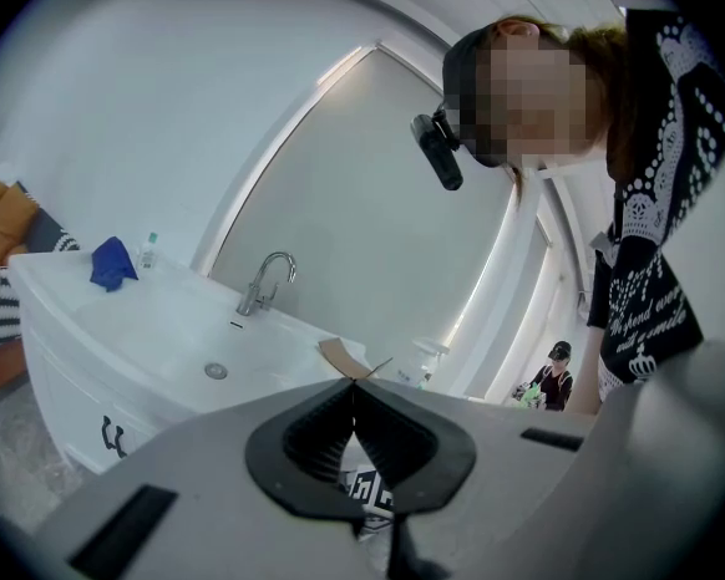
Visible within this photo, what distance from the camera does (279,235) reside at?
0.789m

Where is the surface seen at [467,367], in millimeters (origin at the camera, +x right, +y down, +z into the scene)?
(765, 562, 1221)

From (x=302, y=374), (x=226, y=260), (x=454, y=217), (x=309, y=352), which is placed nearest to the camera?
(x=302, y=374)

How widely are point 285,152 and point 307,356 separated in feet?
2.945

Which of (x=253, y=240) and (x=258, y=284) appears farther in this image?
(x=253, y=240)

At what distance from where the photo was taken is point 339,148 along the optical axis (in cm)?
80.6

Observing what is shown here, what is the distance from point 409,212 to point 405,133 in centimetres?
48.7

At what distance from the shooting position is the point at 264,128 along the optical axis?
1.760 feet

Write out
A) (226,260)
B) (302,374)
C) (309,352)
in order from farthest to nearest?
1. (226,260)
2. (309,352)
3. (302,374)

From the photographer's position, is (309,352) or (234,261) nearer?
(309,352)

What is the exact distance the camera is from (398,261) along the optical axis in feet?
3.415

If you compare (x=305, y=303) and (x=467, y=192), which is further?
(x=467, y=192)

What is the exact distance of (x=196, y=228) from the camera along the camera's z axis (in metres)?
0.520

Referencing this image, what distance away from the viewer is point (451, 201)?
1.107 meters

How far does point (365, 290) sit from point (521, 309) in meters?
1.826

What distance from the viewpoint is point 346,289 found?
95.8cm

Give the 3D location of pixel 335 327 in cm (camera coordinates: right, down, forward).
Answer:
(-14.1, 20.1, 97.5)

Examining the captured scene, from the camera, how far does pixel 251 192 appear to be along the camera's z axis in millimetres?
704

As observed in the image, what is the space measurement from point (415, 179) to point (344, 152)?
431mm

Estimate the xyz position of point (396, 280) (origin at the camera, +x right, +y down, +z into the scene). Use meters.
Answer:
(0.194, -0.053, 1.061)

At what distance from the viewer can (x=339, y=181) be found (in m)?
0.838

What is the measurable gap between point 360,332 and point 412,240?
604mm

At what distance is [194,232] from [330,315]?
703 millimetres
